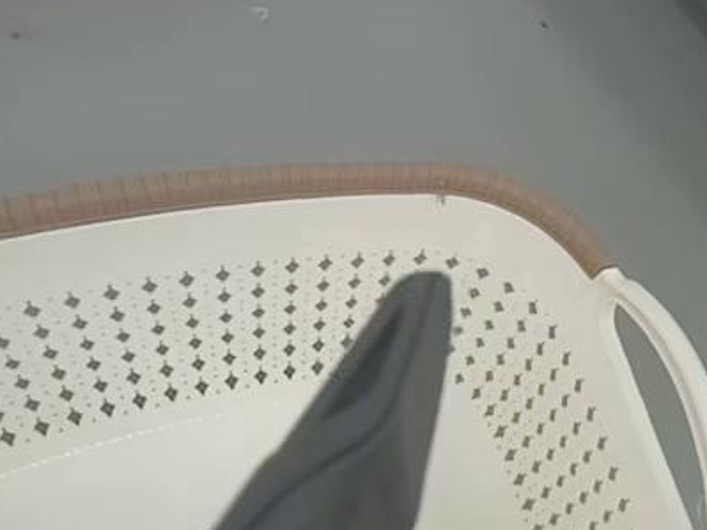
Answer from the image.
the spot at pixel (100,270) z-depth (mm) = 332
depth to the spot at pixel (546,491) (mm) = 373
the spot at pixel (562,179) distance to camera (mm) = 510
